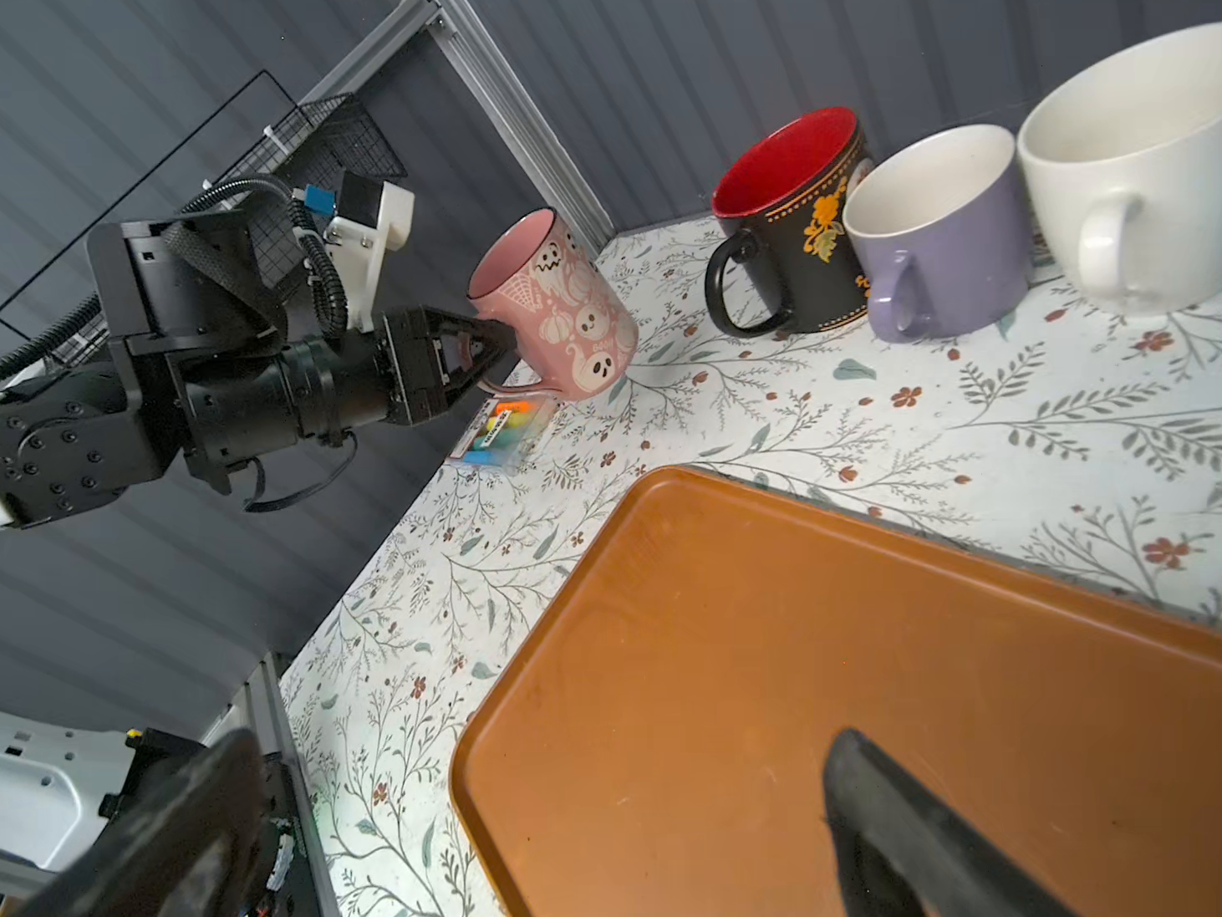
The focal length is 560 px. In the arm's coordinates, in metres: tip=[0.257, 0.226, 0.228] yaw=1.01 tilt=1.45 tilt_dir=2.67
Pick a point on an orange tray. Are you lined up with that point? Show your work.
Orange tray: pixel (1155, 755)
Where the gripper would land if lowered vertically: below the picture
Gap right in the picture ≈ 0.113 m
Gap up in the picture ≈ 0.048 m
Picture right, in the arm's axes = (cos(yaw), sin(yaw)) = (cos(1.01), sin(1.01)) = (0.532, 0.847)
Picture up, in the arm's axes = (-sin(yaw), cos(yaw)) = (-0.847, 0.532)
Move = gap right × picture right + gap up × picture up = 0.113 × (0.532, 0.847) + 0.048 × (-0.847, 0.532) = (0.019, 0.121) m
New position = tip + move = (0.257, 0.226) + (0.019, 0.121) = (0.276, 0.347) m
Distance to move = √(0.019² + 0.121²) = 0.122 m
Lined up (within 0.02 m)? 0.122 ≥ 0.02, so no
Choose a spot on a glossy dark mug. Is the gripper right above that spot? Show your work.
Glossy dark mug: pixel (776, 253)
Where the gripper would land if lowered vertically: below the picture
Gap right in the picture ≈ 0.118 m
Gap up in the picture ≈ 0.347 m
Picture right, in the arm's axes = (cos(yaw), sin(yaw)) = (cos(1.01), sin(1.01)) = (0.532, 0.847)
Picture up, in the arm's axes = (-sin(yaw), cos(yaw)) = (-0.847, 0.532)
Move = gap right × picture right + gap up × picture up = 0.118 × (0.532, 0.847) + 0.347 × (-0.847, 0.532) = (-0.231, 0.285) m
New position = tip + move = (0.257, 0.226) + (-0.231, 0.285) = (0.026, 0.511) m
Distance to move = √((-0.231)² + 0.285²) = 0.367 m
Lined up (within 0.02 m)? 0.367 ≥ 0.02, so no
